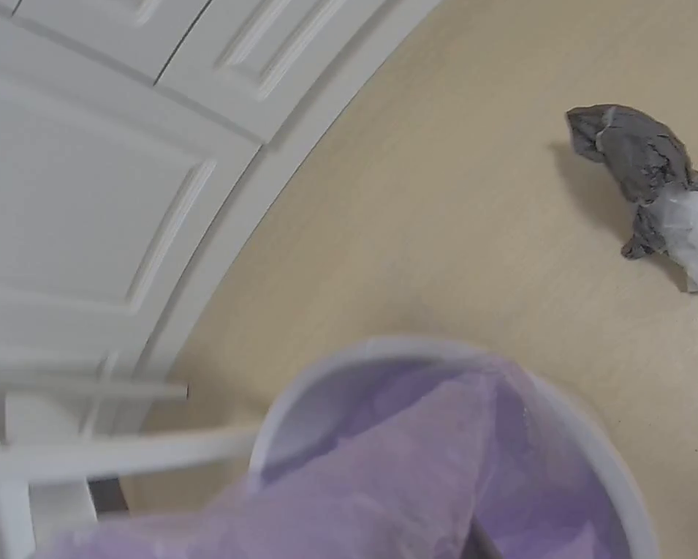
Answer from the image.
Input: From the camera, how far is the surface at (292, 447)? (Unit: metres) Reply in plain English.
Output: The surface at (292, 447) has a depth from the camera of 0.209 metres.
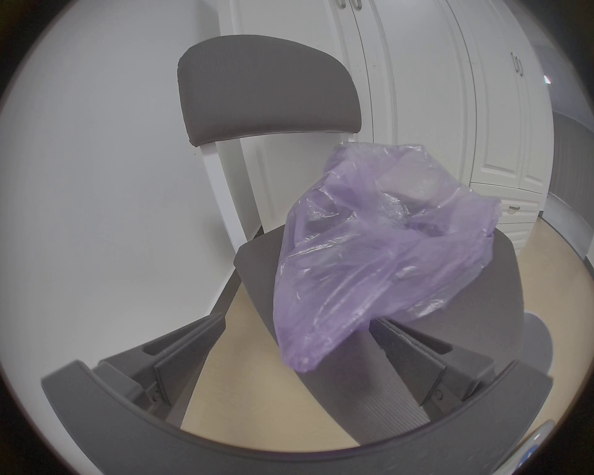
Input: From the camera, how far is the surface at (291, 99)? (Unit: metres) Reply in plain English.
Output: The surface at (291, 99) has a depth from the camera of 0.218 metres.
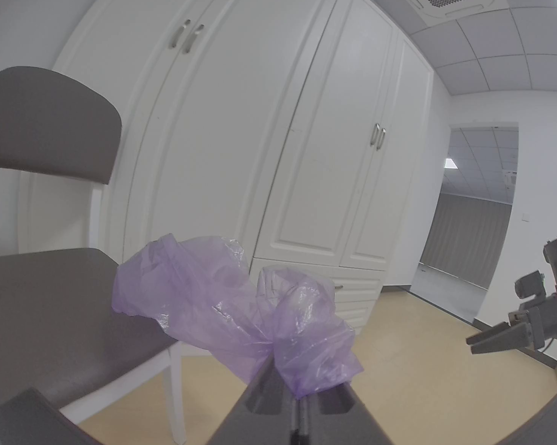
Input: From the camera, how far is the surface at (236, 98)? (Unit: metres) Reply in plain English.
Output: The surface at (236, 98) has a depth from the camera of 0.528 metres.
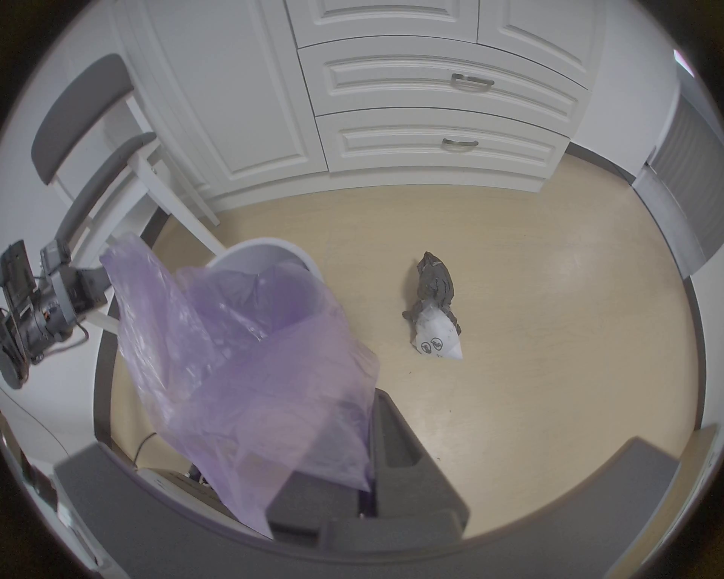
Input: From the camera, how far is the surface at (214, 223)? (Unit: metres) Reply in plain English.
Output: The surface at (214, 223) has a depth from the camera of 0.640 metres.
